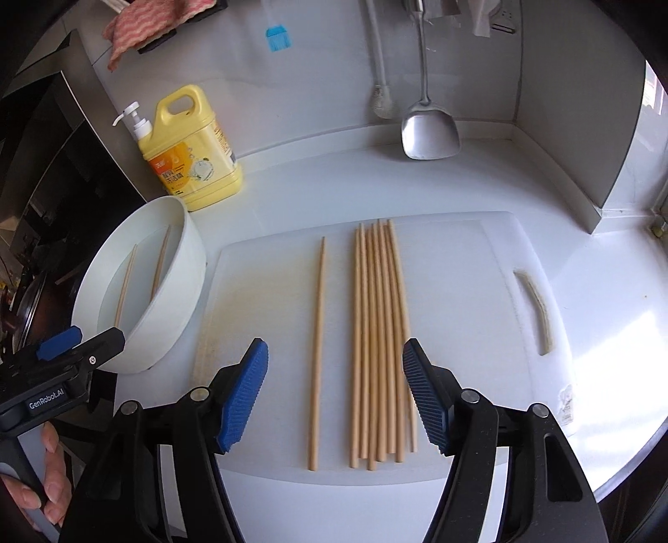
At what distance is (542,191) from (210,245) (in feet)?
1.743

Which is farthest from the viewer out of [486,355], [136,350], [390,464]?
[136,350]

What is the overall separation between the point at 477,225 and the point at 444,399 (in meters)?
0.259

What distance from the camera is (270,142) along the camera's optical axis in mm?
407

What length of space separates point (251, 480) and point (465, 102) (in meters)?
0.620

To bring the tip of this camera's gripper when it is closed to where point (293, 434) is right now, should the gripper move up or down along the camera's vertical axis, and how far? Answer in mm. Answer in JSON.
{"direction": "down", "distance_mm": 91}

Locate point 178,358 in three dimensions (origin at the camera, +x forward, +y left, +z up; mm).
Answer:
(263, 192, -89)

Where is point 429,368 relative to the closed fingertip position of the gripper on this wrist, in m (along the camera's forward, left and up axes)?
(-0.040, -0.034, 0.005)

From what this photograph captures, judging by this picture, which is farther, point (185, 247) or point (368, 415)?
point (185, 247)

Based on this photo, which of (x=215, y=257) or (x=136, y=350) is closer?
(x=136, y=350)

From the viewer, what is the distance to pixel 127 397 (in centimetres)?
24.7

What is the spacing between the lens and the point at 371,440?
0.173 metres

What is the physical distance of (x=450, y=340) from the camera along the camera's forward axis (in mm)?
207

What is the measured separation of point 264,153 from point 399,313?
1.237ft

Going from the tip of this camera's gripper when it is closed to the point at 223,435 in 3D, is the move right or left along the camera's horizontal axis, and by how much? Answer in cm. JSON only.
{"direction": "left", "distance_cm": 3.5}

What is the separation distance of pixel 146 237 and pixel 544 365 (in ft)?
1.996

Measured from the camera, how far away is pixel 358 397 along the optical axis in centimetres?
19.3

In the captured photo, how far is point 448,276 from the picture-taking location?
24.0cm

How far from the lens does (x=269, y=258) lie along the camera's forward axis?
0.982 feet

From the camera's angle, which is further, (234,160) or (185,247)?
(234,160)

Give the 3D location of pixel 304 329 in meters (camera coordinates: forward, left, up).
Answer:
(0.241, 0.029, -0.042)

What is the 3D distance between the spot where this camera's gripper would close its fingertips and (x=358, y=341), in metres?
0.092

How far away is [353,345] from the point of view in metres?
0.223

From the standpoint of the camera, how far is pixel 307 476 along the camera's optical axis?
17.0 cm

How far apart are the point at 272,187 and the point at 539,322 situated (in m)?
0.418

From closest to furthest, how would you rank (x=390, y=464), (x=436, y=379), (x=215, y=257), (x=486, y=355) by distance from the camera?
(x=436, y=379) → (x=390, y=464) → (x=486, y=355) → (x=215, y=257)

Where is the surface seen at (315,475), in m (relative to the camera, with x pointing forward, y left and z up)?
(0.169, 0.017, -0.157)
